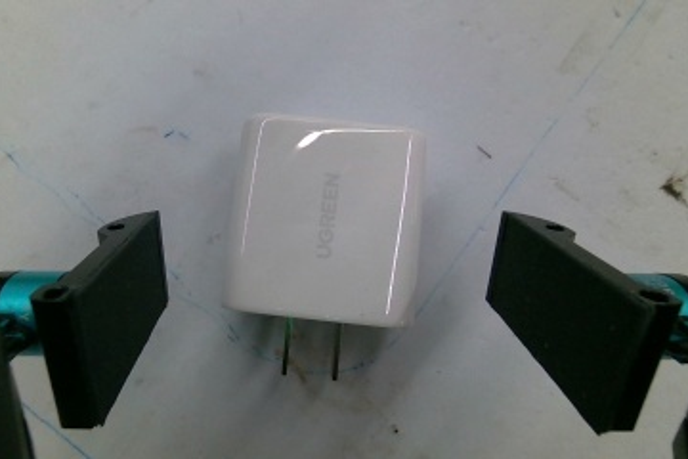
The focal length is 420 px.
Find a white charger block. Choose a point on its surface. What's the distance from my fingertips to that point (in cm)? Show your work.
Where the fingertips would meet: at (326, 257), depth: about 11.4 cm
White charger block: at (327, 197), depth: about 9.8 cm
Forward = object depth - fingertip depth = 9.8 - 11.4 = -1.6 cm
Right of the fingertips: about -0.1 cm
Down from the fingertips: about -1.5 cm
Total distance = sqrt(forward^2 + right^2 + down^2) = sqrt((-1.6)^2 + (-0.1)^2 + (-1.5)^2) = 2.2 cm
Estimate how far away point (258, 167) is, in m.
0.100
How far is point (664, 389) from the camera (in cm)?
11.9
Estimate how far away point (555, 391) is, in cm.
11.9
